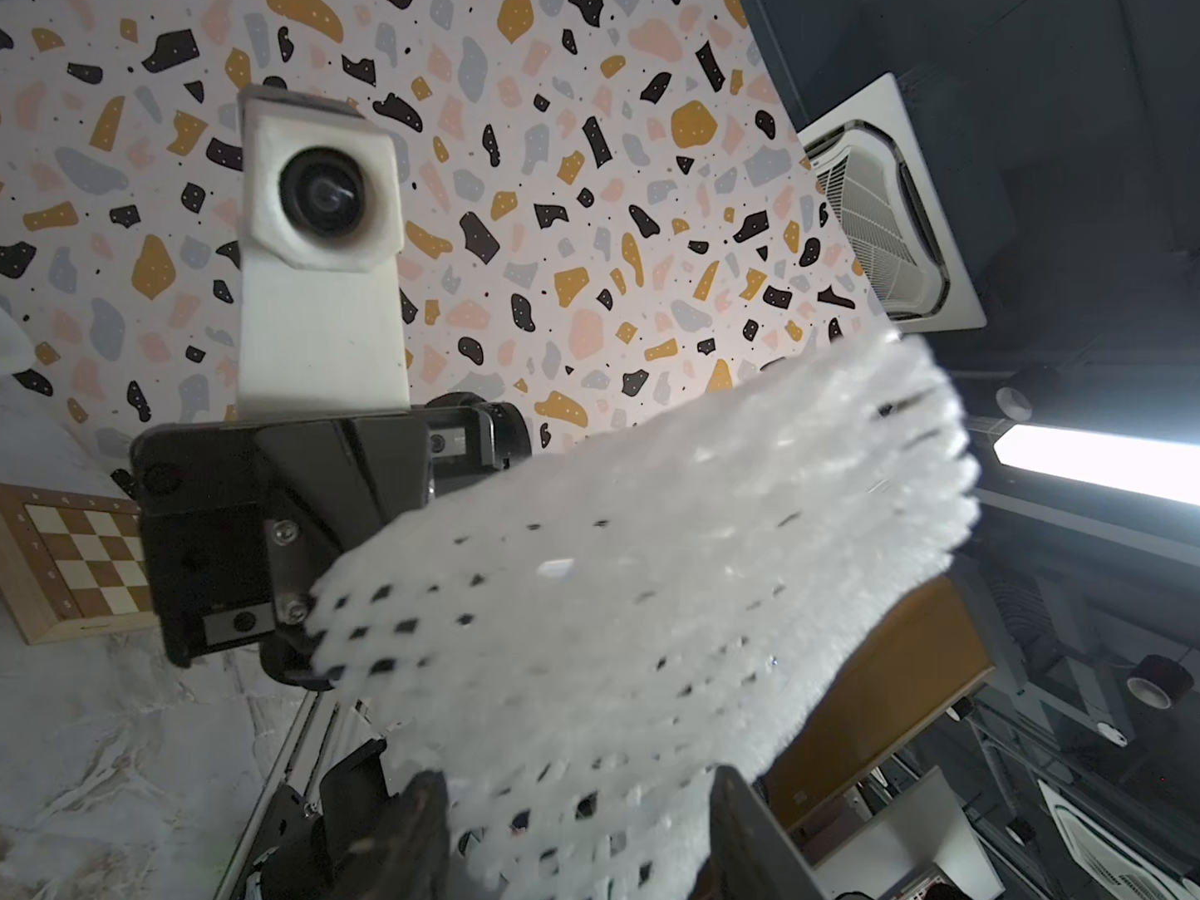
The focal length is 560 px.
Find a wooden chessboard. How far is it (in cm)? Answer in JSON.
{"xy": [62, 544], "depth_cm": 45.0}
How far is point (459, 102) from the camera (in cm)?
66.1
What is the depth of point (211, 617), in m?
0.160
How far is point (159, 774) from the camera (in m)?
0.439
